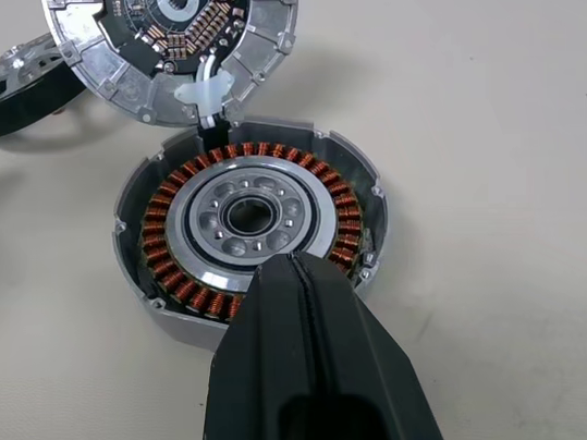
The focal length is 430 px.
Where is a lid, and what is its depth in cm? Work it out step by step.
Location: (173, 39)
Edge pixels: (57, 43), (293, 43)
Apparent size = 293 - 57 = 236 px
True size ≈ 8.8 cm
Distance = focal length · true size / apparent size = 430 · 8.8 / 236 = 16.0 cm
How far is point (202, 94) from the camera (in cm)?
16.5
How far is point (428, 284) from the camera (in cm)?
15.1
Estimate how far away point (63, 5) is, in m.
0.14
